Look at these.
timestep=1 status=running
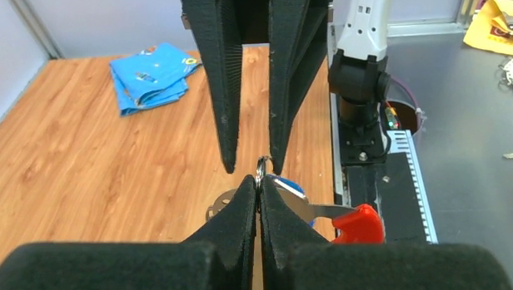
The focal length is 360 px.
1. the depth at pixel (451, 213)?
approx. 19.6 inches
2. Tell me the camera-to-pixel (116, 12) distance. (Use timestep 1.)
approx. 33.7 inches
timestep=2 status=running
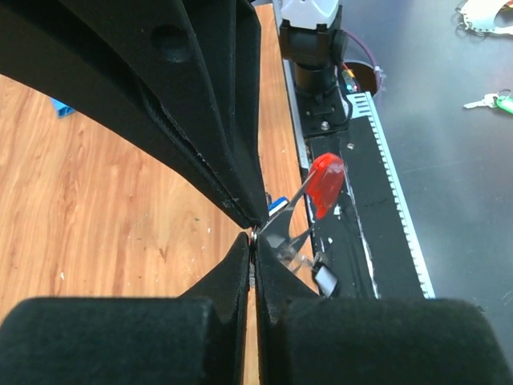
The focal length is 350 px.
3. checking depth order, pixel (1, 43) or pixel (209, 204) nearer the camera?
pixel (1, 43)
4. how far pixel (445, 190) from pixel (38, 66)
approx. 19.5 inches
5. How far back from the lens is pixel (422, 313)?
approx. 1.3 inches
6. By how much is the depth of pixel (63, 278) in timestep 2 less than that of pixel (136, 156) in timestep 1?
6.9 inches
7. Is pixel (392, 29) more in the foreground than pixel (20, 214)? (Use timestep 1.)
nope
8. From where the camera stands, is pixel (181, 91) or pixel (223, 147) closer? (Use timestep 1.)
pixel (223, 147)
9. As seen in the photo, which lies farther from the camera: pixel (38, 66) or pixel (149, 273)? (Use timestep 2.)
pixel (149, 273)
